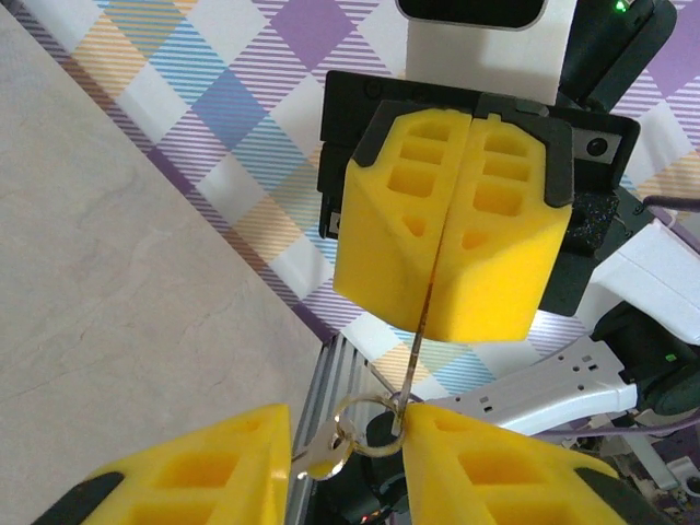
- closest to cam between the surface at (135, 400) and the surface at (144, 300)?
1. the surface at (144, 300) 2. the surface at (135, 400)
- 2.
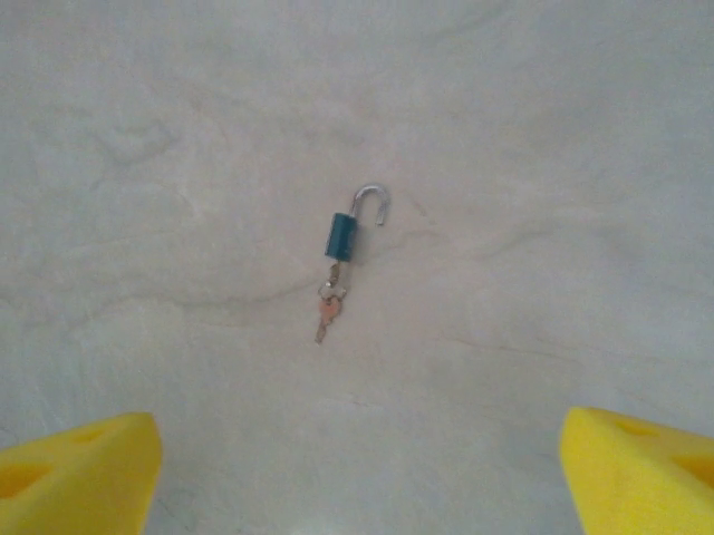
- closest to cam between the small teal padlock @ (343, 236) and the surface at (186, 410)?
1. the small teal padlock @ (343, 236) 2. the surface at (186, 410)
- 1.
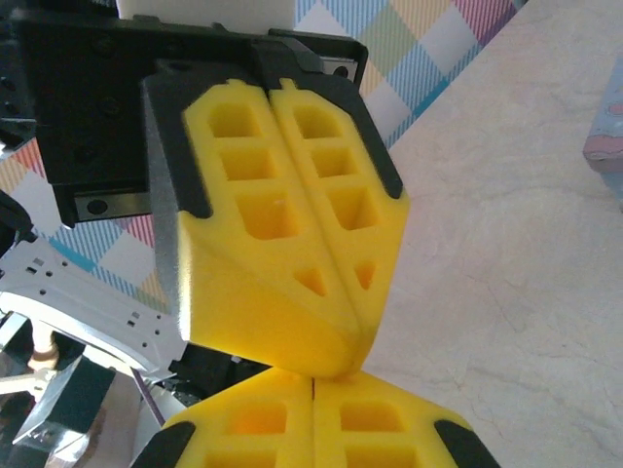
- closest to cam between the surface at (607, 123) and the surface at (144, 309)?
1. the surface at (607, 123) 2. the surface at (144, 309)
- 1.
